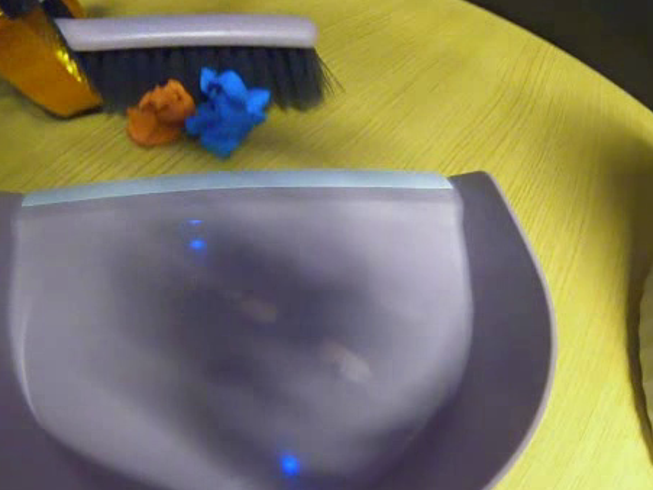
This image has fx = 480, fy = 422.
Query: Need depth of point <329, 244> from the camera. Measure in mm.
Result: 178
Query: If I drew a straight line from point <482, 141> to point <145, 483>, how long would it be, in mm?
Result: 274
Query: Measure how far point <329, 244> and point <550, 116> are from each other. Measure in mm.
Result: 252
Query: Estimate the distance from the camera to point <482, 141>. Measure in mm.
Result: 277
